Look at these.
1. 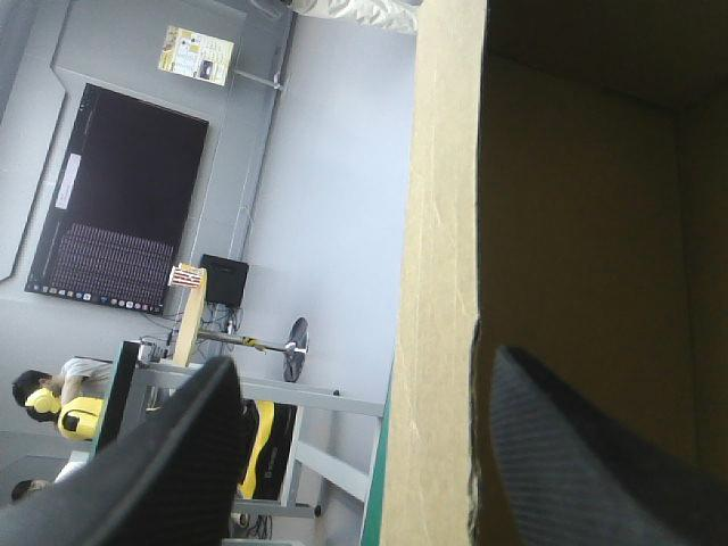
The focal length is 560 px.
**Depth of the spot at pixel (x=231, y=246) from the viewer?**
641 cm

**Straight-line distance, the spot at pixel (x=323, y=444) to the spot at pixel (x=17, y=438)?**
358 cm

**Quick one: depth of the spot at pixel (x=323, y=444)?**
331 cm

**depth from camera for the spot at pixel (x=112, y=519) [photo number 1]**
6 cm

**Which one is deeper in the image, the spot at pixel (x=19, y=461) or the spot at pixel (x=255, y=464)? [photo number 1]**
the spot at pixel (x=19, y=461)

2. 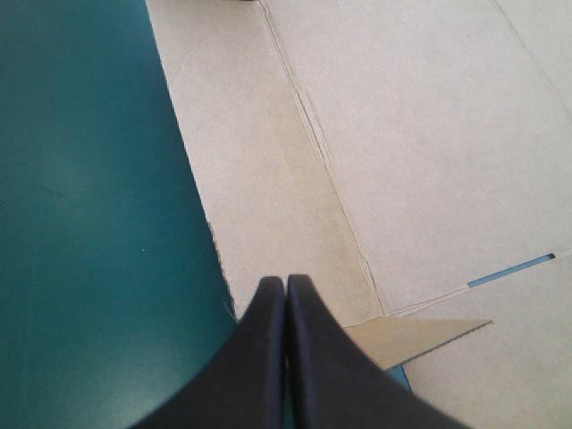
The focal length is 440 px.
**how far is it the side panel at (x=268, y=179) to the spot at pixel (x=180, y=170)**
7 cm

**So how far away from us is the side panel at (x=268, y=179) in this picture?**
32 cm

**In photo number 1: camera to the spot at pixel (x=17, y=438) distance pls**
525 cm

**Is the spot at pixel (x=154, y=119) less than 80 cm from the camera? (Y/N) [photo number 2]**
Y

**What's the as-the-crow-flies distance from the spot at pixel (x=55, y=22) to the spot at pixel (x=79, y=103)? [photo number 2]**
9 cm

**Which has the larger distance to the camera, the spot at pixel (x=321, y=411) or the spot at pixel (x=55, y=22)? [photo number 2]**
the spot at pixel (x=55, y=22)

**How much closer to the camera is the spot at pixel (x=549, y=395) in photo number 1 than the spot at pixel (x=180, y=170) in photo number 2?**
24 cm

